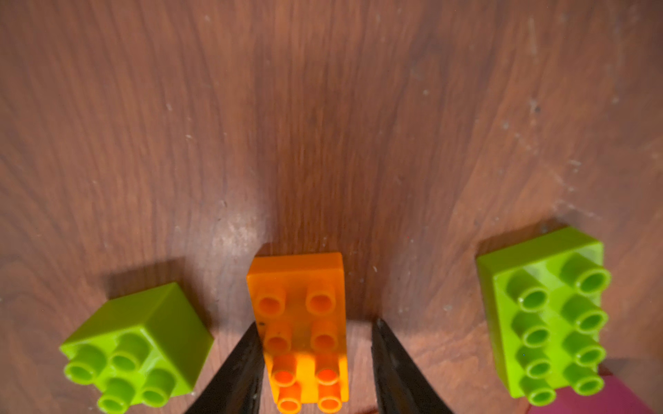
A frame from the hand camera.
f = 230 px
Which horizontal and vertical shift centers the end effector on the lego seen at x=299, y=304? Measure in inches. 0.3 inches left and 1.0 inches up.
